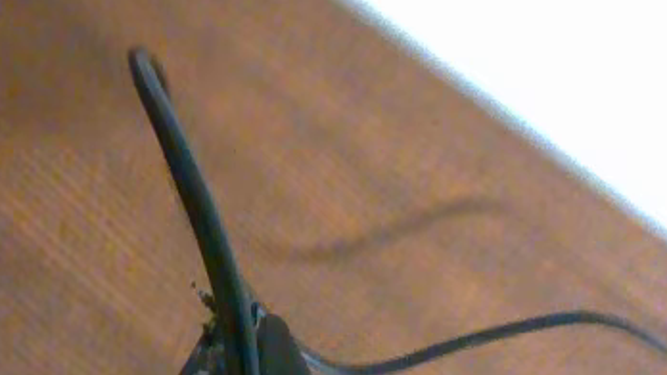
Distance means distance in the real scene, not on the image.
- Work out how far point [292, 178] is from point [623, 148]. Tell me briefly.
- Roughly 5 inches.
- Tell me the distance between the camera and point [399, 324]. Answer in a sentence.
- Its depth is about 8 inches.
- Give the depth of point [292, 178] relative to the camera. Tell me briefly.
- 8 inches from the camera.
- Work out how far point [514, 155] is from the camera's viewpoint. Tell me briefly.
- 9 inches, roughly.
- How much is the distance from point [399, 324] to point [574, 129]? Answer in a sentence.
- They're about 4 inches apart.
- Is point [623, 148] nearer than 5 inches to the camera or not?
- no
